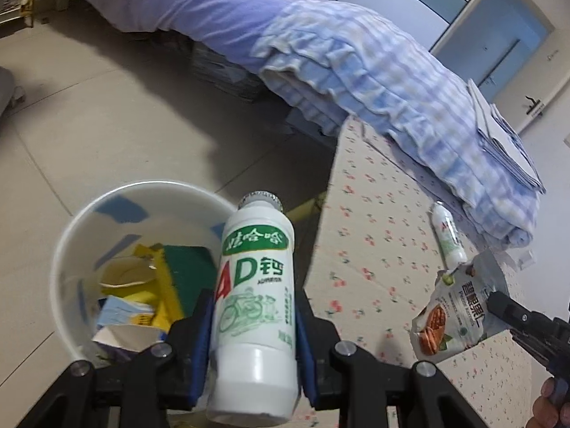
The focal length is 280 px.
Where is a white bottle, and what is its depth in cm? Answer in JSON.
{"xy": [255, 305], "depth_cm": 9.0}
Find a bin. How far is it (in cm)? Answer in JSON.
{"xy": [84, 233], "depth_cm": 18.5}
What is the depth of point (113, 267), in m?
0.277
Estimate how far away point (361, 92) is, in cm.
41.6
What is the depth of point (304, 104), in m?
0.553
